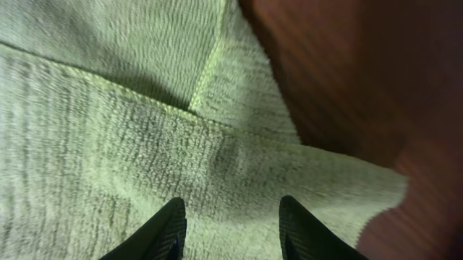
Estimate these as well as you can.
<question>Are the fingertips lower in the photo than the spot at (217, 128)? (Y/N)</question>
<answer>Y.</answer>
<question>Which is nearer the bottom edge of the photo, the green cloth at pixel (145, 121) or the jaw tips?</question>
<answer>The jaw tips are nearer the bottom of the photo than the green cloth at pixel (145, 121).</answer>
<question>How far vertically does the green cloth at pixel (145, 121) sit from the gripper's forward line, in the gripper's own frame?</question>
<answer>Should be 0.027 meters up.</answer>
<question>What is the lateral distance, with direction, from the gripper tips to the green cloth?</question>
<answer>0.041 meters to the left to line up with the green cloth.</answer>
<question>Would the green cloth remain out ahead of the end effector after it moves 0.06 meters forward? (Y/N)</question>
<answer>N</answer>
